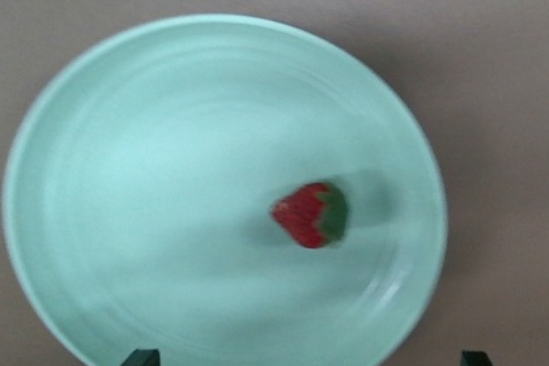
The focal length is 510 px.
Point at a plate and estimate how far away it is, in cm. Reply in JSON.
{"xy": [132, 204], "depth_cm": 24.6}
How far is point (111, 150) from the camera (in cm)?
23.7
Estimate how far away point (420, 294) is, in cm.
24.7
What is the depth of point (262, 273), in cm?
26.1
